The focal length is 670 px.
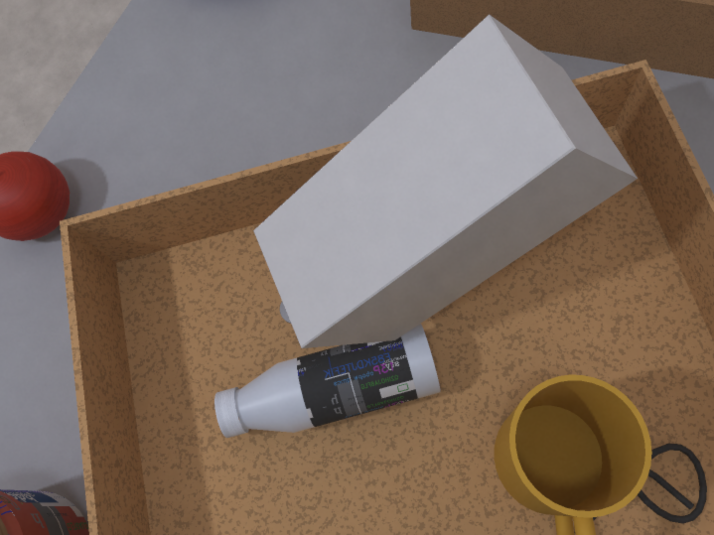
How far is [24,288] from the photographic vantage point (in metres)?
0.513

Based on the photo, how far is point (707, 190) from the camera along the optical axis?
0.401 meters

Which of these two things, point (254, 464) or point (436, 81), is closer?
point (436, 81)

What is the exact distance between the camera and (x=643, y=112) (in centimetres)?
44.9

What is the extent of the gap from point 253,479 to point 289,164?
0.686ft

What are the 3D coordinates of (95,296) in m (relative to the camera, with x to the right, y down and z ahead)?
(-0.176, 0.019, 0.456)

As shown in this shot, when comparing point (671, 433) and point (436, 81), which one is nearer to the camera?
point (436, 81)

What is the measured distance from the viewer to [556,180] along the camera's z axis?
28.9 cm

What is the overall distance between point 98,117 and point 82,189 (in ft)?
0.216

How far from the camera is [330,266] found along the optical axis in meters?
0.344

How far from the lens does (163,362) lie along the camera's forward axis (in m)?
0.478

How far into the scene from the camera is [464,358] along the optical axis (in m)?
0.456

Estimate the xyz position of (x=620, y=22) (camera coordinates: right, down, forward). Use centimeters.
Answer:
(19.1, -17.8, 48.2)

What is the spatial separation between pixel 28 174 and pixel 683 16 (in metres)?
0.474

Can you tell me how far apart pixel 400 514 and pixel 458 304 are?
5.68 inches

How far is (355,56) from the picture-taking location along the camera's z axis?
552 millimetres

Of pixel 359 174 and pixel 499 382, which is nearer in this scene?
pixel 359 174
